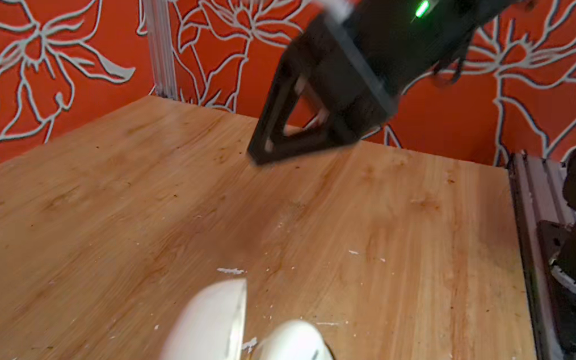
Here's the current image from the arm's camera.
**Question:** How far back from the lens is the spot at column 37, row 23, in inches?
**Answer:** 23.9 inches.

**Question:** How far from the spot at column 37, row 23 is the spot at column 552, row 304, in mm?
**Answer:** 775 millimeters.

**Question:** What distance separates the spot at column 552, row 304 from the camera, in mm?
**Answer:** 377 millimeters.

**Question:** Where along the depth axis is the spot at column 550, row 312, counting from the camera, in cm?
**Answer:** 37.0 centimeters.

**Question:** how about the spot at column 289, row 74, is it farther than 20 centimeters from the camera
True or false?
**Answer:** True.

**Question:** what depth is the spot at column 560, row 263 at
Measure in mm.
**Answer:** 398 millimeters.

